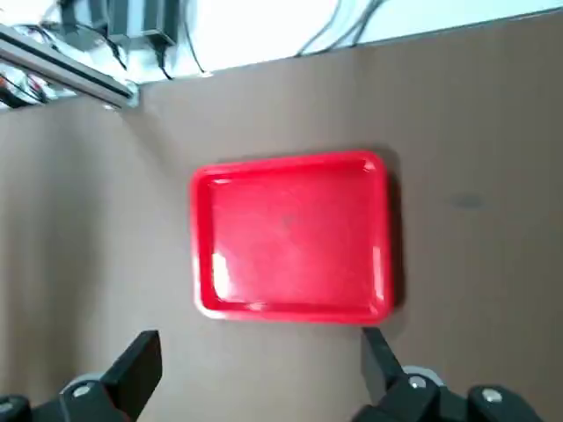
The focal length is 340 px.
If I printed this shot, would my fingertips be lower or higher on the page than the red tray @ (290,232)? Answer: In the shot, the fingertips appear lower than the red tray @ (290,232).
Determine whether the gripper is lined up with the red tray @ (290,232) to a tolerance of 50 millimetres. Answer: Yes.
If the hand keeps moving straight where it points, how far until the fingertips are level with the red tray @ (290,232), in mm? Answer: Roughly 423 millimetres ahead of the tips.
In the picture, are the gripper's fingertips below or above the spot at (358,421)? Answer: In the picture, the gripper's fingertips are above the spot at (358,421).
